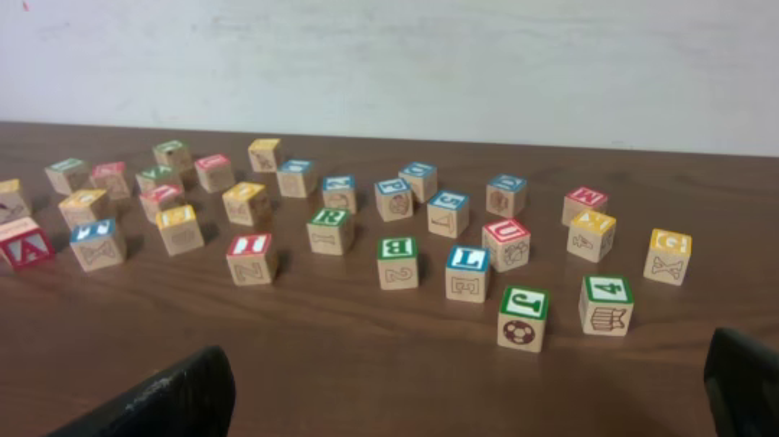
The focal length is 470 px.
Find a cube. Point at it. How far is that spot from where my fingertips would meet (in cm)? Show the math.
Where the fingertips would meet: pixel (455, 383), depth ≈ 9.5 cm
Cube: pixel (524, 305), depth ≈ 31.3 cm
Forward = object depth - fingertip depth = 31.3 - 9.5 = 21.8 cm
Right of the fingertips ≈ 4.5 cm
Down from the fingertips ≈ 2.8 cm
Total distance = sqrt(forward^2 + right^2 + down^2) = sqrt(21.8^2 + 4.5^2 + 2.8^2) = 22.4 cm
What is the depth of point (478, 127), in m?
0.618
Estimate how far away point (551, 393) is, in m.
0.290
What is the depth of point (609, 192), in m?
0.507
